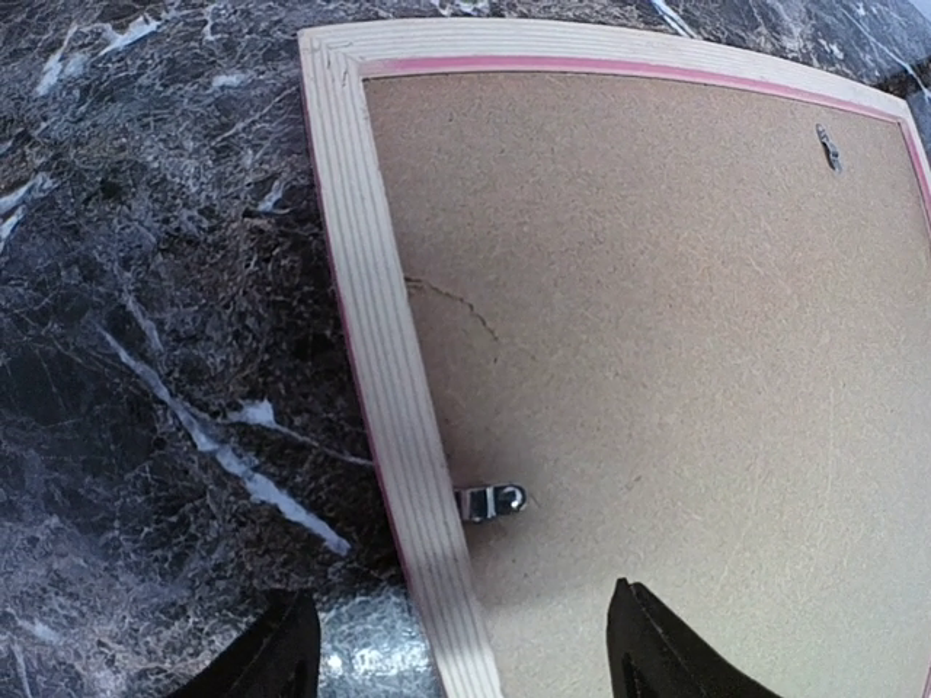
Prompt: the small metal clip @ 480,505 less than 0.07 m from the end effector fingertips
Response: Yes.

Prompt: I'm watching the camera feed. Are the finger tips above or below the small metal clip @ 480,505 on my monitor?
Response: Below.

